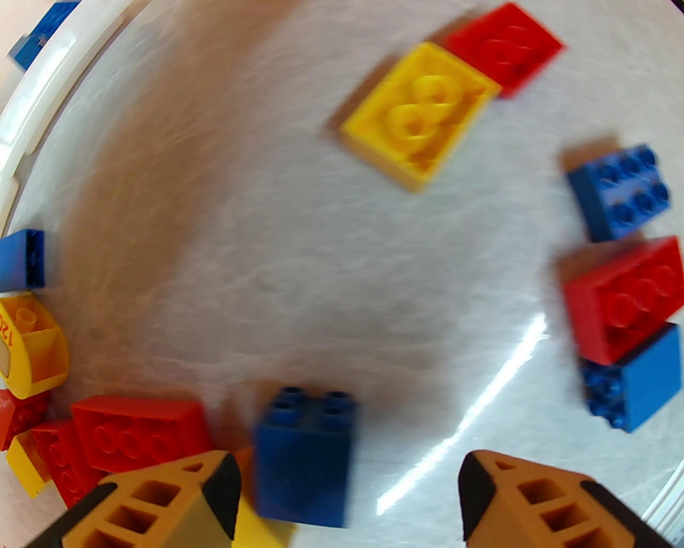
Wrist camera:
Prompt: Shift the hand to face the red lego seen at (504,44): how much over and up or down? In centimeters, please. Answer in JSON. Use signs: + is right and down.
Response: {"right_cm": 7.1, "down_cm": -11.9}

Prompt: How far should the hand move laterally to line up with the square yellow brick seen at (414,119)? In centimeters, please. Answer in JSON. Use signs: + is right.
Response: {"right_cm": 3.2}

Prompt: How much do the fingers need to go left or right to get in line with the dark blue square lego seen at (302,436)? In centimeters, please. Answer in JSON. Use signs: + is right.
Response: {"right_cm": -0.6}

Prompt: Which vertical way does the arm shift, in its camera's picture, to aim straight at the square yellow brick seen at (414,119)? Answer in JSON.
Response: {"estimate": "up"}

